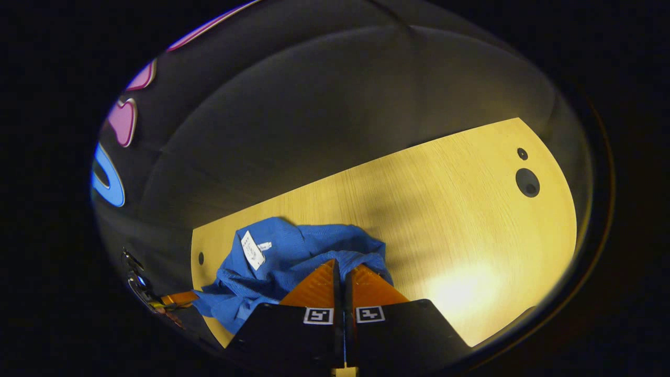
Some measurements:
How far is it from the surface at (207, 113) over to the surface at (360, 183)?
Answer:
24.4 cm.
How far is it from the surface at (236, 181) over to the surface at (307, 283)?
Answer:
24.1 cm.
How far is it from the surface at (290, 121) over to the surface at (256, 168)?
Answer:
11.0 cm.
Which one is deeper in the image, the surface at (207, 113) or the surface at (236, 181)?
Answer:
The surface at (236, 181).
